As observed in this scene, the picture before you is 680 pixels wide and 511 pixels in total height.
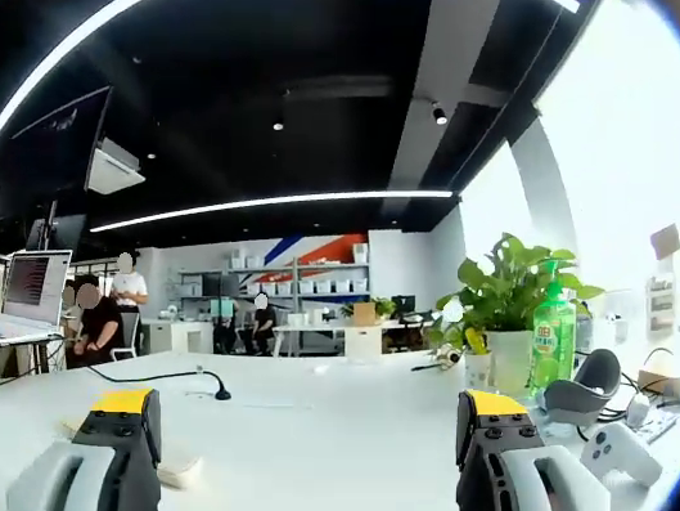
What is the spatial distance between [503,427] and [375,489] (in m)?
0.23

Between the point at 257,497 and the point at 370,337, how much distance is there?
2.59m

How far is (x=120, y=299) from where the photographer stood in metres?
2.03

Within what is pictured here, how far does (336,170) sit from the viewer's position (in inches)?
144.08

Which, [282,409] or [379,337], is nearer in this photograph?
[282,409]

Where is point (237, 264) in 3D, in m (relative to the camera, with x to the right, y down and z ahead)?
(-1.971, 0.162, 4.956)

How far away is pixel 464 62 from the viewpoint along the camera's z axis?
5.246 ft

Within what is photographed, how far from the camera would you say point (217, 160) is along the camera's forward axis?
309.1 cm

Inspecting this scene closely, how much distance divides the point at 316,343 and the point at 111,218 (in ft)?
14.73

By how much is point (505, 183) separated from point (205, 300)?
4550 mm

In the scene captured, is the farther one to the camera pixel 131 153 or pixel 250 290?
pixel 250 290

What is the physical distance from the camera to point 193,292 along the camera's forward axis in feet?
14.99

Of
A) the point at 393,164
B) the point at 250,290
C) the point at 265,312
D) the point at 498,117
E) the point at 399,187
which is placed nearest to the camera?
the point at 498,117

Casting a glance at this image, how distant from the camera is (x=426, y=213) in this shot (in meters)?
4.81

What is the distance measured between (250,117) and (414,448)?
2.94 meters

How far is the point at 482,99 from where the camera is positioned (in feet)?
6.72

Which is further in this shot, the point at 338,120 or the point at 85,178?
the point at 338,120

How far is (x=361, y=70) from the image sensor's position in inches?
77.97

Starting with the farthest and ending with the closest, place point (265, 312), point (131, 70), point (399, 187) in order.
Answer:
1. point (265, 312)
2. point (399, 187)
3. point (131, 70)

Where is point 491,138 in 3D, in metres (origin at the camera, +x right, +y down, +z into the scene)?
(1.764, -1.345, 2.556)

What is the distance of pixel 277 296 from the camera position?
16.049 ft

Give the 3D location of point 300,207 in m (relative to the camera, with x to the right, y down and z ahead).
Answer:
(-0.688, -0.838, 4.669)

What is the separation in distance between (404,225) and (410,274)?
101.7cm
